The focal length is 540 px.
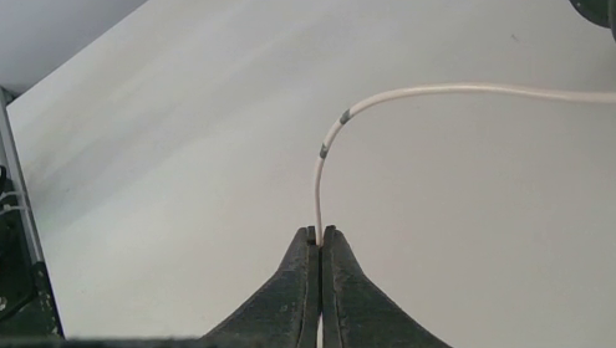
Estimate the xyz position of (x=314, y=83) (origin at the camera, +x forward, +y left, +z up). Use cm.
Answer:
(57.5, -0.7, 9.6)

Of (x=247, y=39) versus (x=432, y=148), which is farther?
(x=247, y=39)

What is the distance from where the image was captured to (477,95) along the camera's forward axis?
48.9cm

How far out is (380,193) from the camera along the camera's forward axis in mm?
477

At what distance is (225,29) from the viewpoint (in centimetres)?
68.0

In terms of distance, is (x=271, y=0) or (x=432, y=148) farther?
(x=271, y=0)

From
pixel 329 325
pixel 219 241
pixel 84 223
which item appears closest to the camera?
pixel 329 325

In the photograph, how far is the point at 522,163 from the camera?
439mm

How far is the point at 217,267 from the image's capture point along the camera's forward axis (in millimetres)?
503

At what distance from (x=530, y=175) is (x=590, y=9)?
13.3 cm

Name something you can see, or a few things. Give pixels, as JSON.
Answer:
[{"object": "whitish cable", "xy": [490, 88]}]

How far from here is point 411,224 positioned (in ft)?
1.478

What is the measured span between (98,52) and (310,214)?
0.448 metres

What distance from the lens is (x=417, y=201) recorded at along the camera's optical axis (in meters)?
0.458

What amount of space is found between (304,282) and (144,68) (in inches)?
25.77

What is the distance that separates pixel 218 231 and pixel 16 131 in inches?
15.49

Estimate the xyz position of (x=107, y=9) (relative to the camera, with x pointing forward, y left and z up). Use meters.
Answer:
(0.833, 0.306, 0.252)

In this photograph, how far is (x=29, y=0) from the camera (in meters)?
0.773
